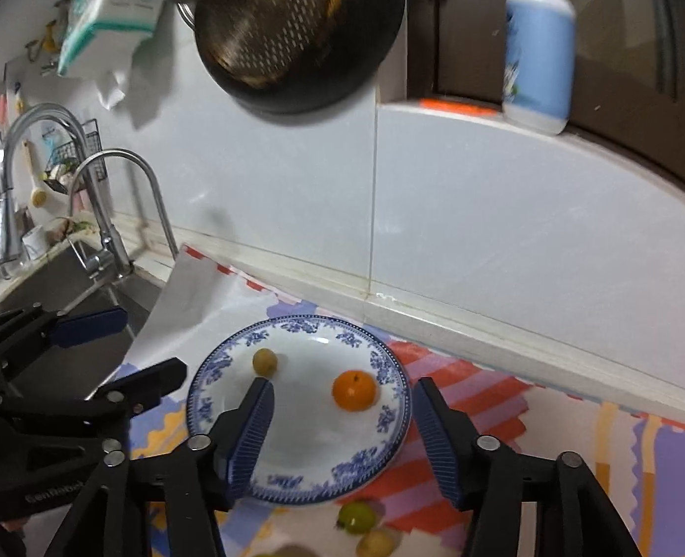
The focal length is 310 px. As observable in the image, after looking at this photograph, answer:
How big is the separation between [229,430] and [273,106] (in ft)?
0.901

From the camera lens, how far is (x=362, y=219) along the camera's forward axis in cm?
30.1

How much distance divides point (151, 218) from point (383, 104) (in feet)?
1.660

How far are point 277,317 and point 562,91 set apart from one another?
1.227 feet

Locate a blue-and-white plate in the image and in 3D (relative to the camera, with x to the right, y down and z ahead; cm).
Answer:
[388,455], at (3.8, 14.5, 21.9)

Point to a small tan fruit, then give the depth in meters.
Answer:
[265,360], 0.292 meters

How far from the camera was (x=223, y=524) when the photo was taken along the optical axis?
0.567 ft

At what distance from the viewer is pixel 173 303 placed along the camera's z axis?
342mm

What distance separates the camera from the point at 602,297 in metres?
0.206

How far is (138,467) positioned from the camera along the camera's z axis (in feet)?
0.196

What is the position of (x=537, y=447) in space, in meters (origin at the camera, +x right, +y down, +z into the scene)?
(0.192, 0.160, 0.218)

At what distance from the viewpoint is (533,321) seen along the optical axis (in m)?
0.260

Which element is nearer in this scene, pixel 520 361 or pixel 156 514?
pixel 156 514

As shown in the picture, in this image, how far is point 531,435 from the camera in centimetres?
23.0

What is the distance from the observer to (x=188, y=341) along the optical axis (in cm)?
35.0

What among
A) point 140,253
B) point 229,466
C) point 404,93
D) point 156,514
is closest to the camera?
point 229,466

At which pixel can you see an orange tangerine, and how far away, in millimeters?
(354, 390), 255 millimeters

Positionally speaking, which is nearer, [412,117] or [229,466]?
[229,466]

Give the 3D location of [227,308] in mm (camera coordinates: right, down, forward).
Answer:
(-155, 39, 391)

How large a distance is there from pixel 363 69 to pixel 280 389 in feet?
0.991
